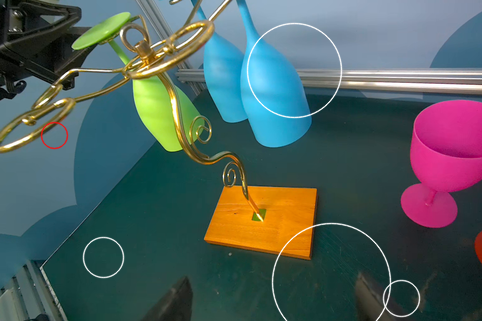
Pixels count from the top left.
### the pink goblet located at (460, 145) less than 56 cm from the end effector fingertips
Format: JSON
{"estimate": true}

